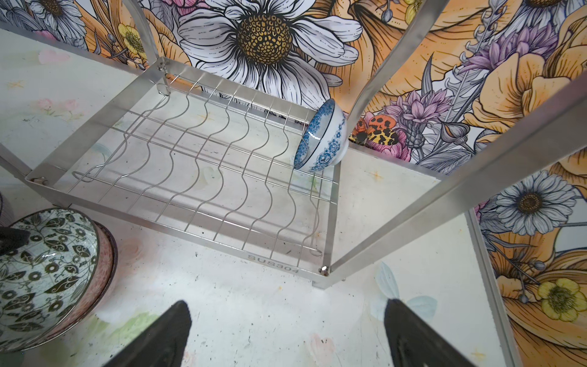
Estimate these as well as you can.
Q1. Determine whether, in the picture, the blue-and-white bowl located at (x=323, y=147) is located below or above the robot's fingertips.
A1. In the picture, the blue-and-white bowl located at (x=323, y=147) is above the robot's fingertips.

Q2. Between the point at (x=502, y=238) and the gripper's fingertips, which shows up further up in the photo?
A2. The point at (x=502, y=238) is further up in the photo.

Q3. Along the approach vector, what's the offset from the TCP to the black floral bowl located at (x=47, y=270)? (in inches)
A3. Something like 4.4 in.

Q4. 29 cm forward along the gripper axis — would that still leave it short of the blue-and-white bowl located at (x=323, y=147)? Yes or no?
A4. no

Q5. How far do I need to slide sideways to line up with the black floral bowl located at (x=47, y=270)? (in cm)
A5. 27.0 cm left to line up with the black floral bowl located at (x=47, y=270).

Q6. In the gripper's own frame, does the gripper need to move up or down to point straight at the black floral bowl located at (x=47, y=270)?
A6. In the end effector's frame, the vertical direction toward the black floral bowl located at (x=47, y=270) is down.

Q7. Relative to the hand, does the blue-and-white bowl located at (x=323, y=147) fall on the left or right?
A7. Looks like right.

